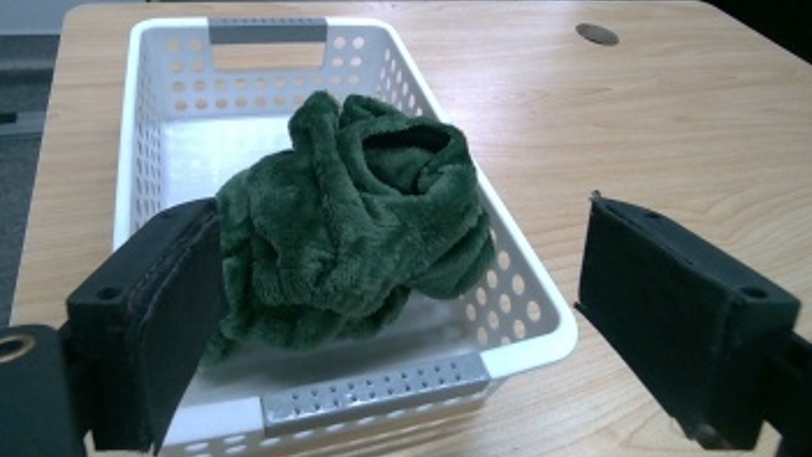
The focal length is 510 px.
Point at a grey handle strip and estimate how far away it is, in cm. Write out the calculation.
Position in the image: (319, 404)
Endpoints: (262, 417), (485, 371)
Apparent size = √((485 - 262)² + (417 - 371)²) = 228 px
Actual size ≈ 7.9 cm
Depth = focal length × actual size / apparent size = 510 × 7.9 / 228 = 17.7 cm
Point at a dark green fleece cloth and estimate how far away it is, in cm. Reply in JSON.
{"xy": [356, 223], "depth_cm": 19.9}
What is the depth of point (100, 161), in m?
0.332
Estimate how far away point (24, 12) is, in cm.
131.0
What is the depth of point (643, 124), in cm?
44.7
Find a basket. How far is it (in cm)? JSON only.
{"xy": [207, 105], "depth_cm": 36.1}
